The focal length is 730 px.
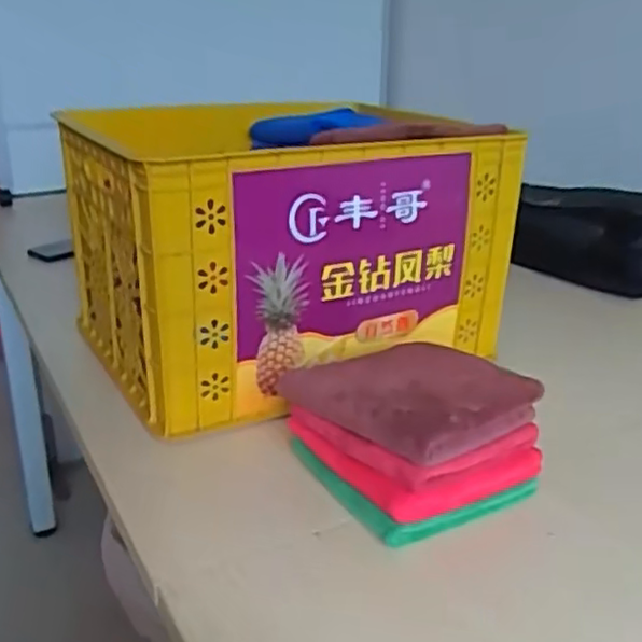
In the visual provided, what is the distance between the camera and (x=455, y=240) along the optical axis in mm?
867

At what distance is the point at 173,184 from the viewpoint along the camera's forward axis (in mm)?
689

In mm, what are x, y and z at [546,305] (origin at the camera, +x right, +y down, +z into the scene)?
(374, -26, 1217)

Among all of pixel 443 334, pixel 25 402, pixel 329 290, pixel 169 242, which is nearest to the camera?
pixel 169 242

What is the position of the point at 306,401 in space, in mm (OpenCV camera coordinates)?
(-13, 74, 674)

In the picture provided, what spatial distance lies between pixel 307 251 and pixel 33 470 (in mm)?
1534

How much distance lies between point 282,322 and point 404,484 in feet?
0.834

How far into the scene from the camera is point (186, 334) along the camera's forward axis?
72.5cm

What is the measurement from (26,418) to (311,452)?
4.673ft

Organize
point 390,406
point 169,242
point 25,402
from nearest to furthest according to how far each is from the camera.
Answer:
1. point 390,406
2. point 169,242
3. point 25,402

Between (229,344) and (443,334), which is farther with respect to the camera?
(443,334)

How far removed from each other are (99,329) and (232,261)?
37.0cm

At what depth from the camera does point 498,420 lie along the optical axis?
63.4 cm

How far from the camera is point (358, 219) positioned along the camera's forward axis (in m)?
0.790

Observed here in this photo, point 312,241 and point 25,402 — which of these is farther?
point 25,402

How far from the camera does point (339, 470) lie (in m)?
0.656

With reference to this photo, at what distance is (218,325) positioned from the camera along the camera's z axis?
74.6 cm

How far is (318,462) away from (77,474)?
69.21 inches

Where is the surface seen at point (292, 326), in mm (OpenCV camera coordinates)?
(-31, 6, 781)

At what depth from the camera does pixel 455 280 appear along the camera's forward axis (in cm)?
89.0

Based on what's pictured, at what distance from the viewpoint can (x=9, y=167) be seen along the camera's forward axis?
6.547 feet

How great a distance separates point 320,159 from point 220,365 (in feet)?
0.775

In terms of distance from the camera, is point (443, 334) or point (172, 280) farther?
point (443, 334)
